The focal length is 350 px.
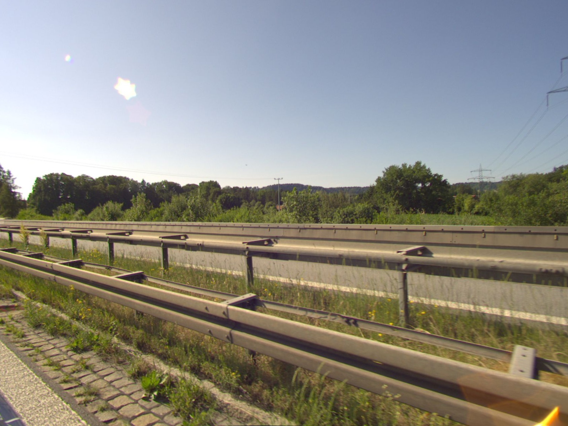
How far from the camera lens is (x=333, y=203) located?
20589mm

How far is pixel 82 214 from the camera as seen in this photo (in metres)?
44.7

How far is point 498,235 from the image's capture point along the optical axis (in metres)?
9.48

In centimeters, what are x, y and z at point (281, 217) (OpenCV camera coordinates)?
(-17, 27, 2177)

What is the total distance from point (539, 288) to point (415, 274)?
0.91m

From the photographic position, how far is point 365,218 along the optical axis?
18.8m

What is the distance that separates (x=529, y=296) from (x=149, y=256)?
28.8 ft

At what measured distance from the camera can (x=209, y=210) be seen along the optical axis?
28278 millimetres

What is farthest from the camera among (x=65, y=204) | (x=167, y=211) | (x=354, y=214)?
(x=65, y=204)

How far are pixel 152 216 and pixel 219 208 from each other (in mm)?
6168

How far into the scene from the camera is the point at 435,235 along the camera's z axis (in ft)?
34.1

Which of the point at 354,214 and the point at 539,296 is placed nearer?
the point at 539,296

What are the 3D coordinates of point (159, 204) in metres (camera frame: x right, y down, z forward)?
(-11.64, -0.80, 32.37)

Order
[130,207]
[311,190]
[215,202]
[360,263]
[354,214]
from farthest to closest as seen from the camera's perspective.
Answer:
[130,207]
[215,202]
[311,190]
[354,214]
[360,263]

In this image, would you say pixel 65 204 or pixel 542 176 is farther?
pixel 542 176

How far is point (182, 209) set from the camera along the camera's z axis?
3004 centimetres

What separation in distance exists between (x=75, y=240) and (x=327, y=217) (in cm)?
1335

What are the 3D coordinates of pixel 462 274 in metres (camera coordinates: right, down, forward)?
(1.63, 0.55, 3.35)

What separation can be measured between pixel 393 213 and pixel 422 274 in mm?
16982

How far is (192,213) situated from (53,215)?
42.4m

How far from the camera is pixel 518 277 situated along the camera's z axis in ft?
10.1

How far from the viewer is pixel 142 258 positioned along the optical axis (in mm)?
9100

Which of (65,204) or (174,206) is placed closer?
(174,206)
